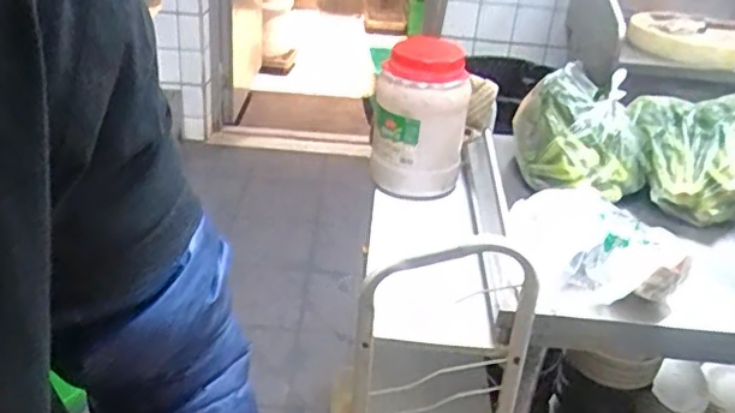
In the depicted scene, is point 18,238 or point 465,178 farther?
point 465,178

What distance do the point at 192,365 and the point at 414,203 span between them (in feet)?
2.997

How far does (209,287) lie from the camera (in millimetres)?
371

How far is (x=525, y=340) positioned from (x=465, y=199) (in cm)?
43.5

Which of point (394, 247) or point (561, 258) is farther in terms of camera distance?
point (394, 247)

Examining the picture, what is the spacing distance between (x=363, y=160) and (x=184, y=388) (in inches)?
92.75

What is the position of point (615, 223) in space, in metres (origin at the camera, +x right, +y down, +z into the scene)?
(0.361, 0.025, 1.017)

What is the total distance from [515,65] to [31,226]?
2.485 m

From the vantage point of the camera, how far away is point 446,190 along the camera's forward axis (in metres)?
1.338

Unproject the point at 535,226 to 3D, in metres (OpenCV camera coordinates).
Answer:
(0.272, 0.032, 1.133)

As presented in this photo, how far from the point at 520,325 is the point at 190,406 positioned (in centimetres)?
65.5

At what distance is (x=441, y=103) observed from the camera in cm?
126.2

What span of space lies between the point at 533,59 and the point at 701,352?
5.598 feet

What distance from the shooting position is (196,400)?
1.267 feet

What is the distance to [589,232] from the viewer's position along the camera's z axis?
106.5 centimetres

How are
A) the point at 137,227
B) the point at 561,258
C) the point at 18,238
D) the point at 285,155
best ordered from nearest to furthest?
the point at 18,238
the point at 137,227
the point at 561,258
the point at 285,155

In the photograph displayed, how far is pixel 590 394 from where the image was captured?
4.927ft

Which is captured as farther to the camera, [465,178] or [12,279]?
[465,178]

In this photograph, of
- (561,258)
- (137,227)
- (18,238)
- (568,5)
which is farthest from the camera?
(568,5)

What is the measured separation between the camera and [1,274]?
0.245m

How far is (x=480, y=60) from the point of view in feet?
8.886

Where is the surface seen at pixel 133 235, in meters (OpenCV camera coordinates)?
(-0.109, 0.014, 0.327)

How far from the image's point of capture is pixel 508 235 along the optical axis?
1184 millimetres
